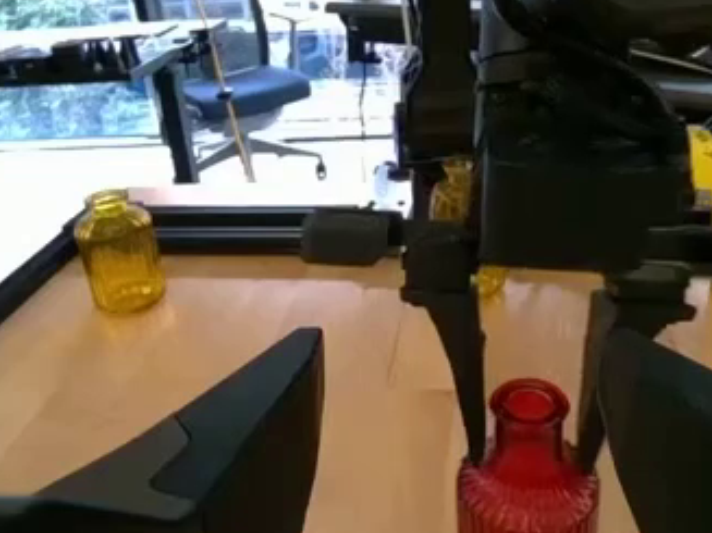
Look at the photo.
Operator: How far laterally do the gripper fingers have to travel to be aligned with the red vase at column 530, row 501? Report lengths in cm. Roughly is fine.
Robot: right by 4 cm
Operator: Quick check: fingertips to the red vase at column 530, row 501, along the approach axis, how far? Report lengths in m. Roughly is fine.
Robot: ~0.12 m
